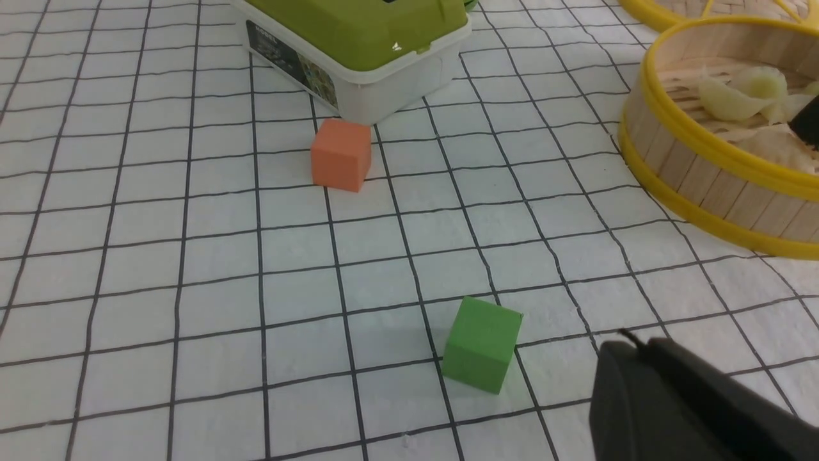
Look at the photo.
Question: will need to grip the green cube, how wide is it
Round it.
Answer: 0.03 m

